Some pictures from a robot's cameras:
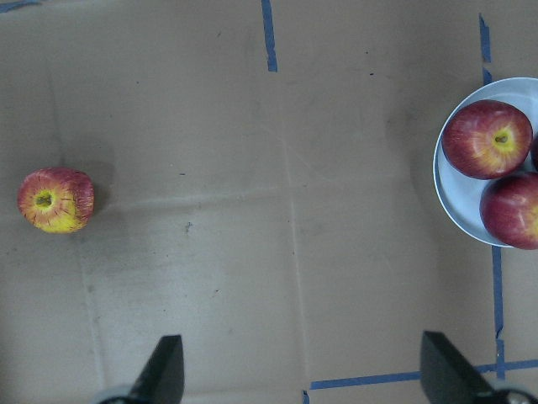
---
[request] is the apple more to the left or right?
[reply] Left.
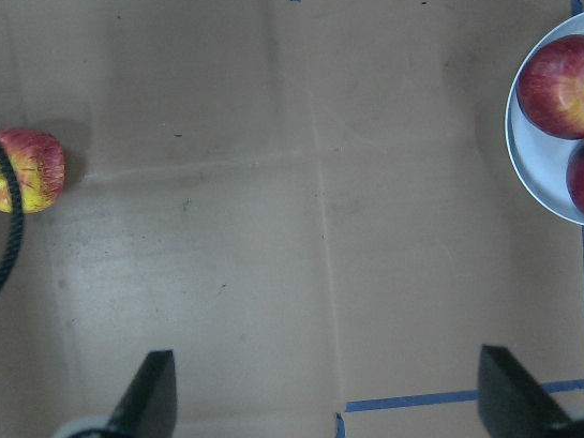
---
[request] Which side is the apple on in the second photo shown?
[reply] Right.
